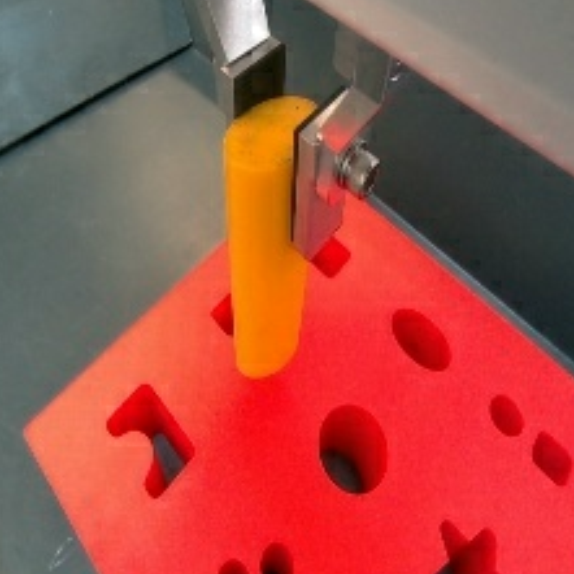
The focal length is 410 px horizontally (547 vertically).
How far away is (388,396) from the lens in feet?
0.73

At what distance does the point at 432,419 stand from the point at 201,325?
13.2cm

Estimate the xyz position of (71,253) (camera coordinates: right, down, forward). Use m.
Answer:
(-0.168, -0.020, 0.306)

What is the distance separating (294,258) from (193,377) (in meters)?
0.09

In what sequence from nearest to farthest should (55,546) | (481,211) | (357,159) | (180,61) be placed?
(357,159), (55,546), (481,211), (180,61)

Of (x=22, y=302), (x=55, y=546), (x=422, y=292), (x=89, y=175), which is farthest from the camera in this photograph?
(x=89, y=175)

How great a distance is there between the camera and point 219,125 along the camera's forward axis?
0.40 metres

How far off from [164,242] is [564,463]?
0.28m

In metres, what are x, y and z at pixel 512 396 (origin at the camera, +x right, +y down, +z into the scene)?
(0.126, 0.046, 0.232)

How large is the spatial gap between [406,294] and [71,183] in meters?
0.28

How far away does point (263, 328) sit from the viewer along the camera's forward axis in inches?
6.78

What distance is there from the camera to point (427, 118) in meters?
0.32

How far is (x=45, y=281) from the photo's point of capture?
0.959 ft

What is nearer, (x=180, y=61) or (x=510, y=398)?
(x=510, y=398)

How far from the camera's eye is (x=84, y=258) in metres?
0.30

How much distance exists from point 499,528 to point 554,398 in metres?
0.07

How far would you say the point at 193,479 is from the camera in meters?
0.19

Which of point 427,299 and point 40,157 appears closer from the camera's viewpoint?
point 427,299

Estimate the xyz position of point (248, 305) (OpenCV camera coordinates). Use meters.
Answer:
(-0.016, 0.006, 0.164)

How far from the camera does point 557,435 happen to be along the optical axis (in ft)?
0.73

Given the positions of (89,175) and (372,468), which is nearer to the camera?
(372,468)

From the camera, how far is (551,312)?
0.31 meters

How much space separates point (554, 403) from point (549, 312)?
3.68 inches
